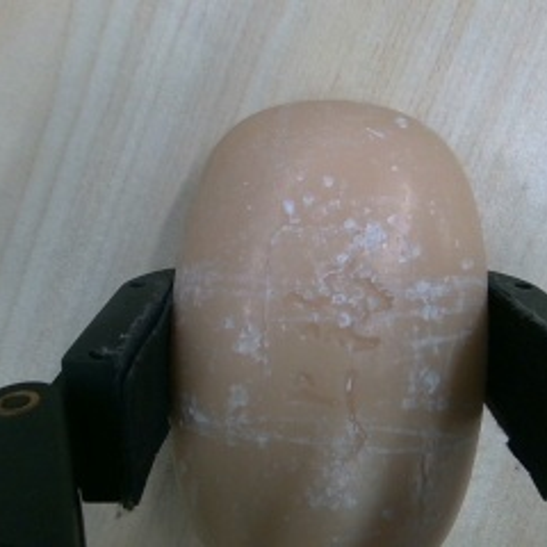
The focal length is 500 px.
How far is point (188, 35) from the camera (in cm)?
10.9
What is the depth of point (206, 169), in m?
0.088
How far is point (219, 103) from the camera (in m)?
0.110
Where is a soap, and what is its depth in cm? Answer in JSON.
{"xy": [331, 272], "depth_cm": 7.4}
